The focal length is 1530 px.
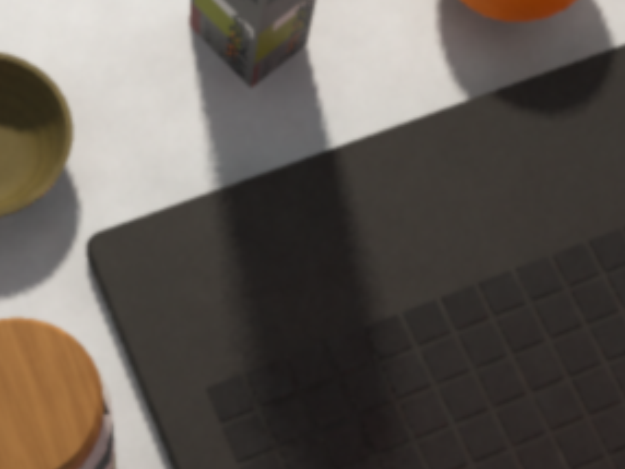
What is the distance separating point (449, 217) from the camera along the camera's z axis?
0.707 metres

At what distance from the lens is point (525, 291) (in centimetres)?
69.7

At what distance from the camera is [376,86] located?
0.742 m

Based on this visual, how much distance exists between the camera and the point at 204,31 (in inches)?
28.86

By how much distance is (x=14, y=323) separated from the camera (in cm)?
52.0

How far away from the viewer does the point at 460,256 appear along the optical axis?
2.296ft

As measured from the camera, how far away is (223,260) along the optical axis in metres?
0.687

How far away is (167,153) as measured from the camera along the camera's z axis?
718 mm

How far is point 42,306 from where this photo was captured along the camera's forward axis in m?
0.683
